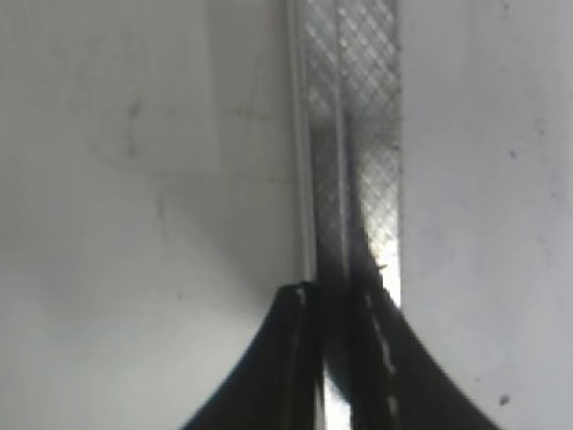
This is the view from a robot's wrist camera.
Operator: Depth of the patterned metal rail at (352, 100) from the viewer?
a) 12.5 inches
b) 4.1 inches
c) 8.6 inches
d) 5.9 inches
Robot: b
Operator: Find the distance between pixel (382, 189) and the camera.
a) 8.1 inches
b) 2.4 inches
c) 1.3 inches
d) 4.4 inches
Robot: d
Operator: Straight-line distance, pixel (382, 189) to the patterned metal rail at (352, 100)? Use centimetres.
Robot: 1.6 centimetres
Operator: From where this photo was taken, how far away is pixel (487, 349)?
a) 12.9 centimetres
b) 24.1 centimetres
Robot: a
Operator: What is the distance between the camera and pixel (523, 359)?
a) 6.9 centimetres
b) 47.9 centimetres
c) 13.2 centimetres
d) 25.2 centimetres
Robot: c
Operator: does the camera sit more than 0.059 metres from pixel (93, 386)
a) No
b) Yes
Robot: b
